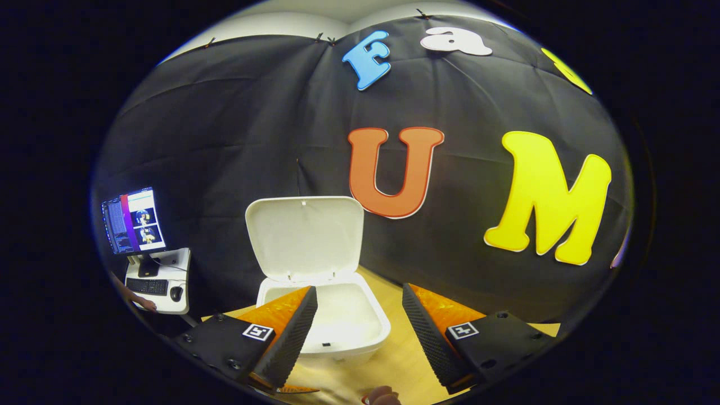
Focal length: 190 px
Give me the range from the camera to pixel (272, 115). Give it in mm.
Roughly 676 mm
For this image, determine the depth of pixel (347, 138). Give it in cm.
Roughly 64.8 cm
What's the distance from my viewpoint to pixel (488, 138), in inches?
Roughly 12.3 in
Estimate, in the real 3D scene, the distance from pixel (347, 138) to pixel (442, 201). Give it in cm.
Roughly 44.4 cm
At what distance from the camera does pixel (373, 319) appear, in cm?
Roughly 27.0 cm
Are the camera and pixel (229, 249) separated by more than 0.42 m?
Yes
